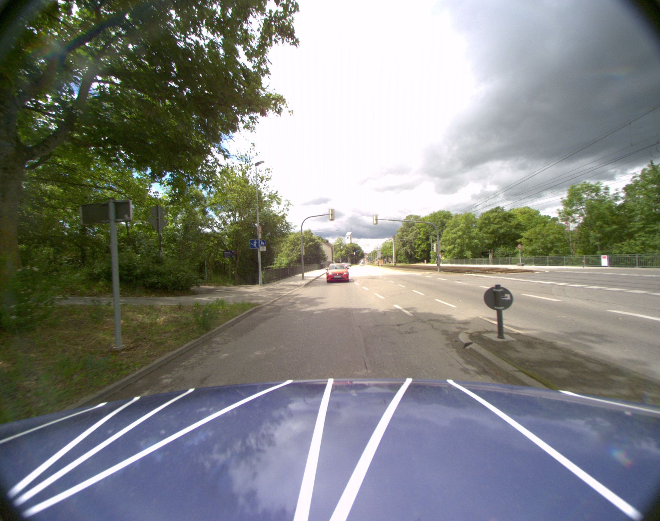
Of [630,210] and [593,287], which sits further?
[630,210]

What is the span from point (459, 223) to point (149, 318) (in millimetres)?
65940

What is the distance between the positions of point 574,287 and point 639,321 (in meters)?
7.55

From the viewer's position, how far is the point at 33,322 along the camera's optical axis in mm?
3431

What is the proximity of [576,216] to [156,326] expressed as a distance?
124 feet

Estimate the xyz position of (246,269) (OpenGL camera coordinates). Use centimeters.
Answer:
(-698, -51, -1897)

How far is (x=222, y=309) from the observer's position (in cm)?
767

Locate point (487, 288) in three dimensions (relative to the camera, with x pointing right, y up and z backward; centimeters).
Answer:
(940, -151, -1394)

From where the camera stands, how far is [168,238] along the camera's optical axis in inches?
589

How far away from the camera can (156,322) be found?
5.36 m

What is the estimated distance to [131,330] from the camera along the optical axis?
4.79m

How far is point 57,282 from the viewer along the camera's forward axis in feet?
11.3

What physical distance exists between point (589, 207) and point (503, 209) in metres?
38.6

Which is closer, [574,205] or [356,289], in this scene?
[356,289]

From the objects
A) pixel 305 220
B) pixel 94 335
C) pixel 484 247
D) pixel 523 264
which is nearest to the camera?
pixel 94 335

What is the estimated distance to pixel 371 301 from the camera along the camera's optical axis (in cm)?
1073

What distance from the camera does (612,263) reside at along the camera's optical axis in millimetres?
24301

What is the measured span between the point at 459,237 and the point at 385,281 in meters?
42.4

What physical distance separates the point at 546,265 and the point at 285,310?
127ft

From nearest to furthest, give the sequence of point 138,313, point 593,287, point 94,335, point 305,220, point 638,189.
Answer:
point 94,335
point 138,313
point 593,287
point 305,220
point 638,189

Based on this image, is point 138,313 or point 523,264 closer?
point 138,313

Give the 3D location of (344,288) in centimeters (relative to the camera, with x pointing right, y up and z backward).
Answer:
(91, -184, -1653)

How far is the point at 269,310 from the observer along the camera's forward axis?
8.44 m
